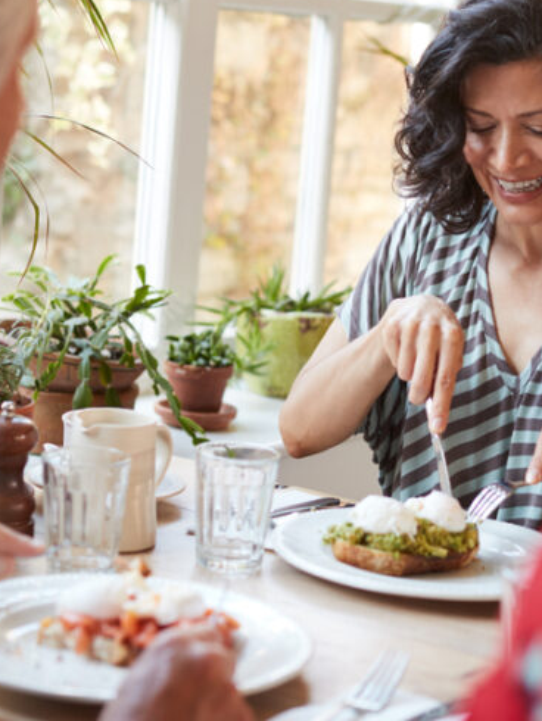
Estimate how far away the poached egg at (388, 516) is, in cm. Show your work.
Edges: (350, 516), (417, 522)
True size parallel to the image plane ≈ 7.5 cm
Size in the image = √((417 - 350)² + (522 - 516)²) = 67 px
Focal length ≈ 1350 px
Depth = focal length · true size / size in the image = 1350 · 7.5 / 67 = 151.1 cm
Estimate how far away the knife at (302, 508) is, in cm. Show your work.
Edges: (271, 512), (340, 500)
True size parallel to the image plane ≈ 9.2 cm
Size in the image = √((340 - 271)² + (512 - 500)²) = 70 px
Depth = focal length · true size / size in the image = 1350 · 9.2 / 70 = 177.4 cm
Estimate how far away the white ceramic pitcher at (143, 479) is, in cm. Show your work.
Edges: (121, 408), (121, 553)
True size parallel to the image plane ≈ 16.5 cm
Size in the image = 553 - 408 = 145 px
Depth = focal length · true size / size in the image = 1350 · 16.5 / 145 = 153.6 cm
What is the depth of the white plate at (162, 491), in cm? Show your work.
Edges: (25, 473), (183, 491)
True size parallel to the image plane ≈ 20.3 cm
Size in the image = √((183 - 25)² + (491 - 473)²) = 159 px
Depth = focal length · true size / size in the image = 1350 · 20.3 / 159 = 172.4 cm
